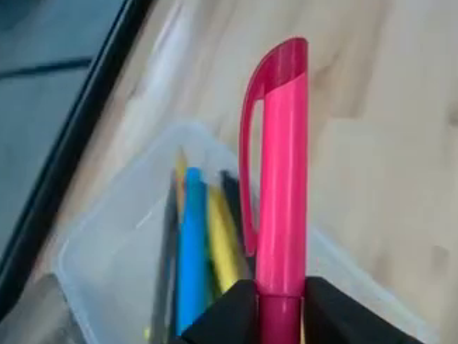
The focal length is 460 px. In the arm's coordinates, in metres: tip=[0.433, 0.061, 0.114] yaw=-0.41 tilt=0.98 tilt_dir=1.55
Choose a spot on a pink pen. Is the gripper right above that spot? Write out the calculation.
Pink pen: pixel (274, 188)
Going straight down, the gripper lands at: (282, 302)
Gap right in the picture ≈ 0.010 m
Gap up in the picture ≈ 0.017 m
Picture right, in the arm's axes = (cos(yaw), sin(yaw)) = (cos(-0.41), sin(-0.41)) = (0.917, -0.399)
Picture up, in the arm's axes = (-sin(yaw), cos(yaw)) = (0.399, 0.917)
Move = gap right · picture right + gap up · picture up = 0.010 · (0.917, -0.399) + 0.017 · (0.399, 0.917) = (0.016, 0.012) m
Goal = tip + move = (0.433, 0.061) + (0.016, 0.012) = (0.449, 0.073) m
Length of the move = √(0.016² + 0.012²) = 0.02000 m
Lined up (within 0.02 m)? 0.02000 ≥ 0.02, so no
